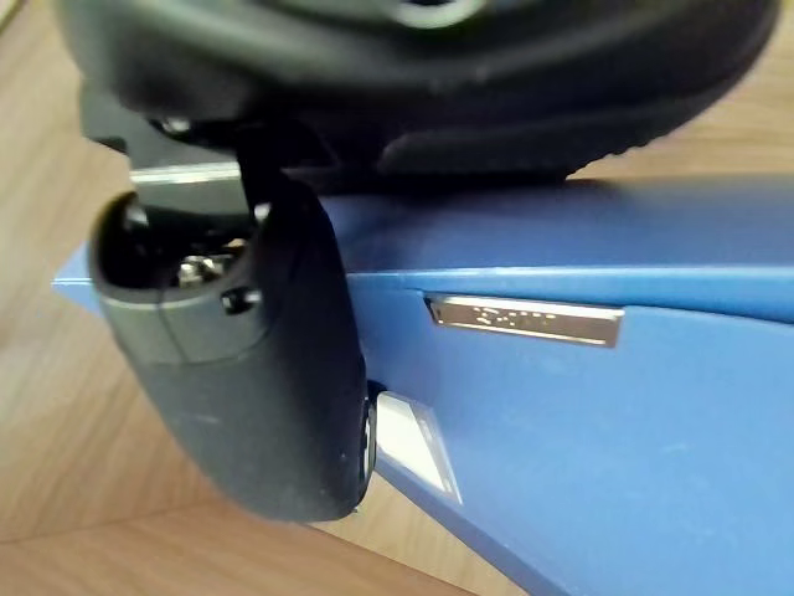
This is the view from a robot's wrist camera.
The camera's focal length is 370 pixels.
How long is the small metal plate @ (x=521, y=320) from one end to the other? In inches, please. About 1.3 inches, I think.
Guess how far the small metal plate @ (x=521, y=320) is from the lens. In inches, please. It's 2.5 inches away.
